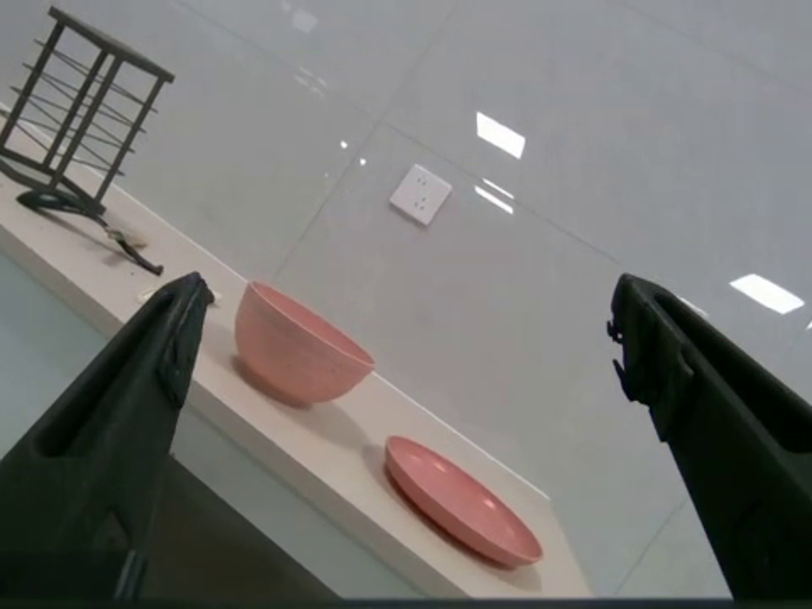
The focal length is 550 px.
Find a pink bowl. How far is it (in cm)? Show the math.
Pixel: (305, 362)
Opposite edges: (235, 319), (349, 388)
Span in pixels = sqrt((349 - 235)^2 + (388 - 319)^2) = 133 px
Physical span: about 12.2 cm
Distance from the camera = focal length * physical span / span in pixels = 550 * 12.2 / 133 = 50.5 cm
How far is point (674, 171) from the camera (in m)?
0.898
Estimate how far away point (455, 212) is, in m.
0.981
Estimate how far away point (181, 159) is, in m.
1.122
